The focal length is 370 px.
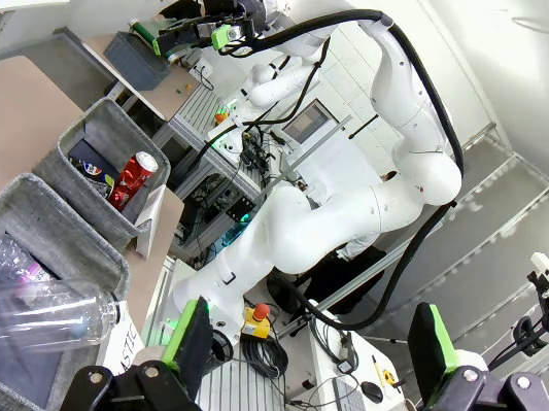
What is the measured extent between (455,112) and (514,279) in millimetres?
1660

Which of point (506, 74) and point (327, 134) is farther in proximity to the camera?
point (506, 74)

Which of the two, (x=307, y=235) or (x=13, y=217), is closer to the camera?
(x=13, y=217)

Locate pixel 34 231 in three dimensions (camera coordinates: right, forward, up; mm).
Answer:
(-356, 474, -35)

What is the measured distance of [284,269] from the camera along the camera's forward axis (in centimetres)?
79.9

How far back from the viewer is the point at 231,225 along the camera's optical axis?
204.7cm

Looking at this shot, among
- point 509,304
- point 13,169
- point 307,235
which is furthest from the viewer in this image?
point 509,304

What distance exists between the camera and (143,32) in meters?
1.542

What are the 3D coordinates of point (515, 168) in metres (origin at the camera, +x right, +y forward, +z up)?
(2.145, 2.845, 0.351)

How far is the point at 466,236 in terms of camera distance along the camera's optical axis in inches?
111.48

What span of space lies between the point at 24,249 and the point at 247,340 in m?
0.667

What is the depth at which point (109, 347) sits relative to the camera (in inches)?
15.83

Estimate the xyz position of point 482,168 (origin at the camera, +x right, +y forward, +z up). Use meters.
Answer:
(1.934, 3.104, 0.361)

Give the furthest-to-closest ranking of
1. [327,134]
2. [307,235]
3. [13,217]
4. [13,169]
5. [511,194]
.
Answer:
[511,194]
[327,134]
[307,235]
[13,169]
[13,217]

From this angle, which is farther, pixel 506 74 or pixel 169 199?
pixel 506 74

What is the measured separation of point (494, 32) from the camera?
214.8 centimetres

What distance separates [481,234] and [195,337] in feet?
10.278

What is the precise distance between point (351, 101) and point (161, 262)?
2.773 metres

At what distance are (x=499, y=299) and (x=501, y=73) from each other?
1.738m

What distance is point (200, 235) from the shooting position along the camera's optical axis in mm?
2095

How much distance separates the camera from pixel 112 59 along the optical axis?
1531 mm

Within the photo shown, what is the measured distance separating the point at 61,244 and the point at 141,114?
6.546 feet

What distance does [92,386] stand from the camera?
0.278ft
